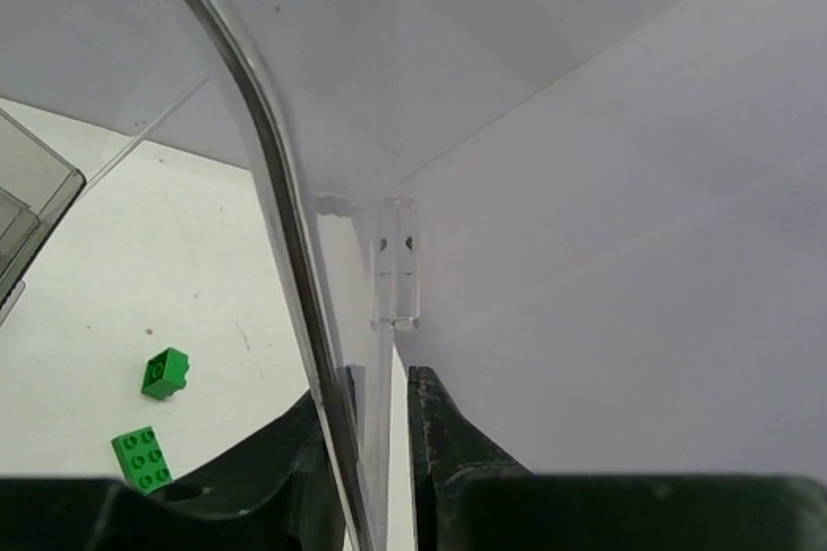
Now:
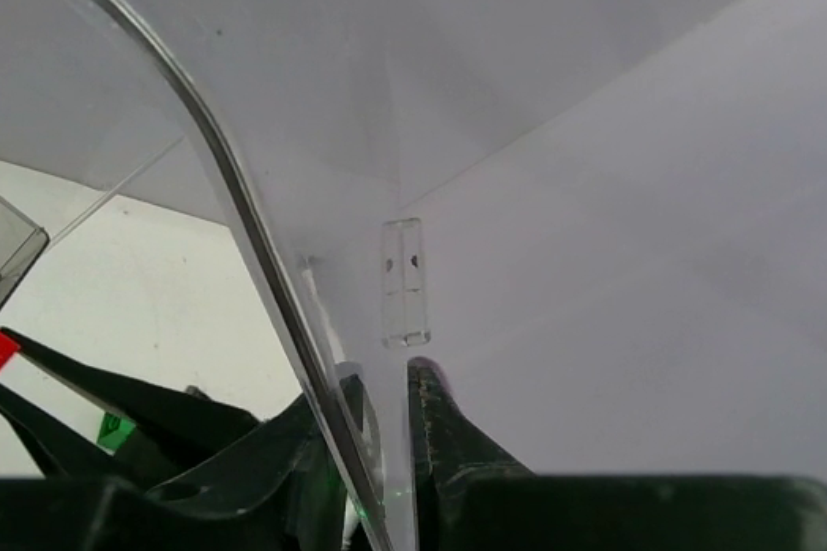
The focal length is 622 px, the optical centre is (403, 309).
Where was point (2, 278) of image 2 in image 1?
[40, 223]
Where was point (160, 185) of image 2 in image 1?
[192, 131]
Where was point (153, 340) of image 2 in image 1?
[191, 289]
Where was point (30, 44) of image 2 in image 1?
out of view
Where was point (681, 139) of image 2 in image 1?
[737, 74]
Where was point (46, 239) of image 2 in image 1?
[83, 181]
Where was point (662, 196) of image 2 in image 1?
[714, 136]
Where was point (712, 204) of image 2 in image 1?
[769, 143]
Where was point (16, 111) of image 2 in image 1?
[46, 53]
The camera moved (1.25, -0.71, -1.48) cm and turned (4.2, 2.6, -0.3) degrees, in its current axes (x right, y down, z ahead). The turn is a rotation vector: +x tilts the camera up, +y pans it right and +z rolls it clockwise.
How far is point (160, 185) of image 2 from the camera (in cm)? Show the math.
Match in image 1: (192, 131)
Lens distortion: small
Without the rotation = (192, 131) rotated by (-4.2, -2.6, 0.3) degrees = (165, 176)
Parallax in y = 176 - 185 = -9 px, too small to triangulate
Estimated depth: about 67.6 cm
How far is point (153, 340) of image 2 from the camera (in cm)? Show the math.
Match in image 1: (191, 289)
Lens distortion: small
Without the rotation = (191, 289) rotated by (-4.2, -2.6, 0.3) degrees = (159, 333)
Parallax in y = 333 - 340 = -7 px, too small to triangulate
Estimated depth: about 61.2 cm
